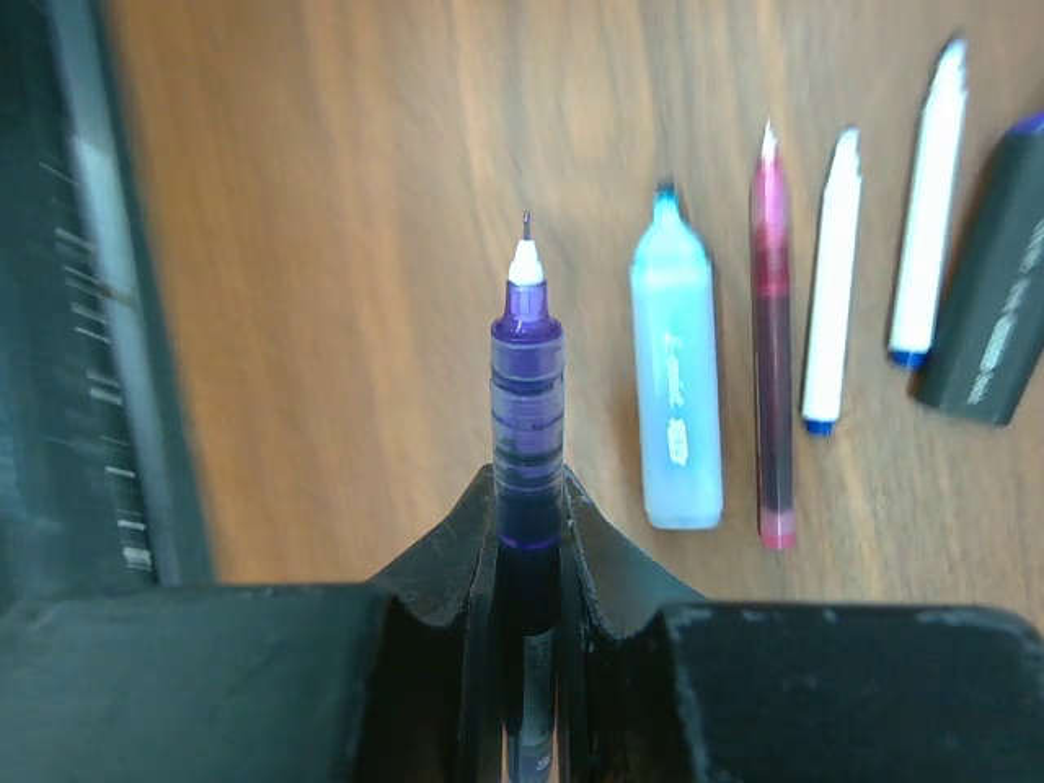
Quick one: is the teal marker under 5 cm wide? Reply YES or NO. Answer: YES
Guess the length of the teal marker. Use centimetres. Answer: 10.1
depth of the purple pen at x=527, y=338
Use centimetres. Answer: 7.8
